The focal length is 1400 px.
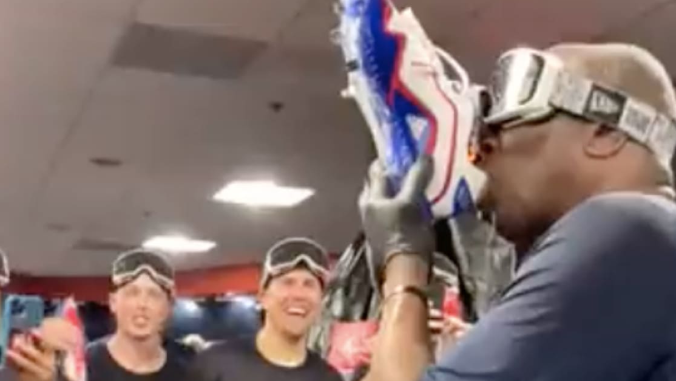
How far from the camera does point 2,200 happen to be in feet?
29.0

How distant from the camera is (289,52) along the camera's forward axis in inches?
220

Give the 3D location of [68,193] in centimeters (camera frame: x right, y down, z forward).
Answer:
(-166, 2, 859)

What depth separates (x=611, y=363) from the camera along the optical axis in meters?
1.12

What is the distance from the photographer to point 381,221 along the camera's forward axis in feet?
5.33

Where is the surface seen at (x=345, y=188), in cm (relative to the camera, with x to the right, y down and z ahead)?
(5, -1, 834)

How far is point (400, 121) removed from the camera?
1.70 meters

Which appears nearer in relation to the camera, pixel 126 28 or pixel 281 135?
pixel 126 28

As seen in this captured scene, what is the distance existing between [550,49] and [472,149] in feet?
0.42

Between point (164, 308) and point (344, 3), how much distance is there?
2.14 metres

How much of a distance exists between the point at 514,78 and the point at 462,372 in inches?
13.4

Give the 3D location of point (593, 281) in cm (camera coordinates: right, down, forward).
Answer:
(21, 7, 113)

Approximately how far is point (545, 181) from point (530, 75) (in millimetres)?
107

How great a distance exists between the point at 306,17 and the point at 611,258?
408 cm

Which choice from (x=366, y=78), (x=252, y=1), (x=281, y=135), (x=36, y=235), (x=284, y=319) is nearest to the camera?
(x=366, y=78)

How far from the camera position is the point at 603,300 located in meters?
1.13

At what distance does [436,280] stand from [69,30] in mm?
3592

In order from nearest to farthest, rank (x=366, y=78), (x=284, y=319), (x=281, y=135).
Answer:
(x=366, y=78) → (x=284, y=319) → (x=281, y=135)

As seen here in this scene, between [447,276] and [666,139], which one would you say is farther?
[447,276]

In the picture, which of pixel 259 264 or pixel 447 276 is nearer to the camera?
pixel 447 276

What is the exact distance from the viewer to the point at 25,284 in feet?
41.8

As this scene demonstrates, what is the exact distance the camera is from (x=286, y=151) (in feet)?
24.0

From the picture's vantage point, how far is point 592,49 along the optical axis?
1.35 meters
